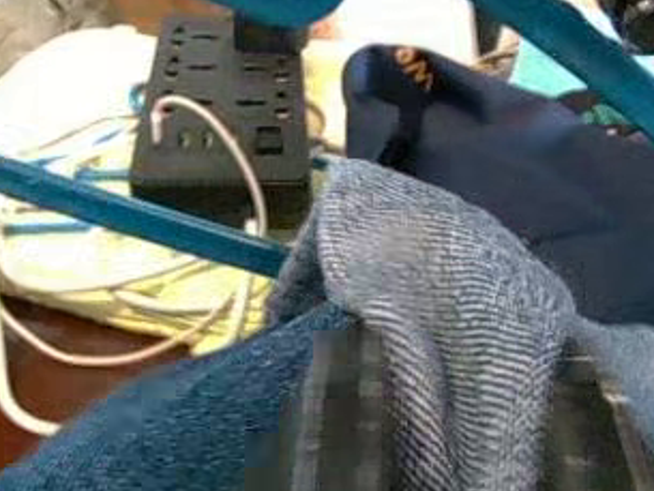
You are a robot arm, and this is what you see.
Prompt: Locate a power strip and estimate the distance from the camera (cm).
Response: (202, 93), 51.6 centimeters

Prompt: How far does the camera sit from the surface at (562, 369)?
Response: 8.7 centimeters

